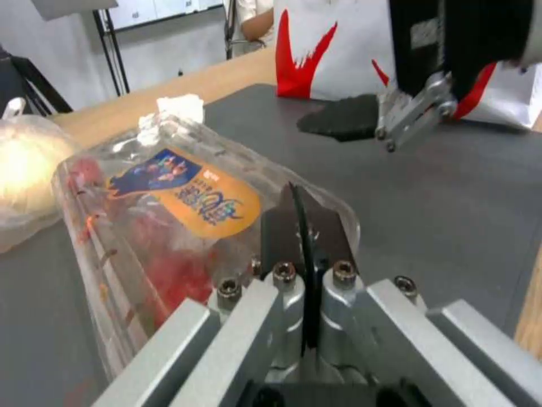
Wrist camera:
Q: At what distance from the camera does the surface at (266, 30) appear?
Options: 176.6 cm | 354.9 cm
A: 176.6 cm
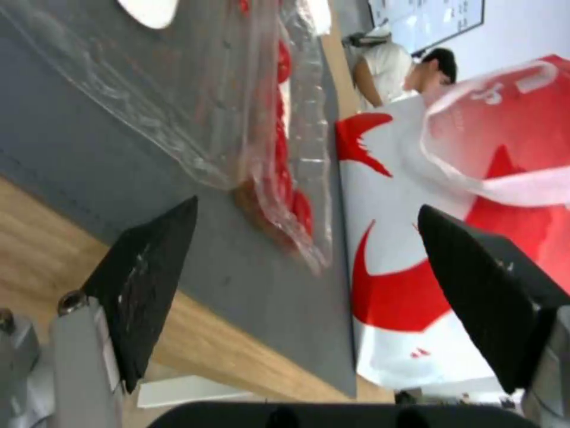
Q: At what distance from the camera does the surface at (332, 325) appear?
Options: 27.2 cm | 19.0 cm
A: 27.2 cm
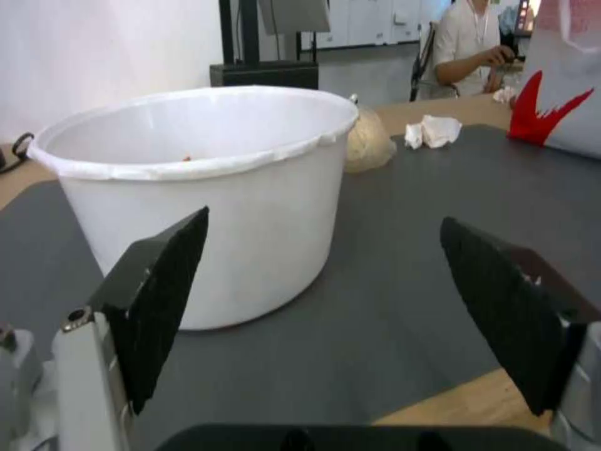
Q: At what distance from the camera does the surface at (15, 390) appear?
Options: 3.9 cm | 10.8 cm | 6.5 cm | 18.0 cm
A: 6.5 cm
